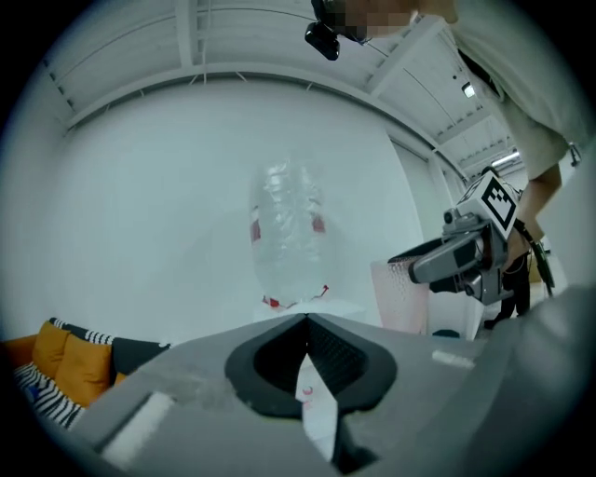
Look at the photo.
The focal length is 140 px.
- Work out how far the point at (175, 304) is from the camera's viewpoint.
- ~484mm
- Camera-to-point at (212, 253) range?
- ~575mm
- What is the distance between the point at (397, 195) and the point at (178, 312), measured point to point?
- ~1619mm
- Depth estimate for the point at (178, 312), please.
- ~480mm
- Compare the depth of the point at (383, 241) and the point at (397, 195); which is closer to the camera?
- The point at (383, 241)
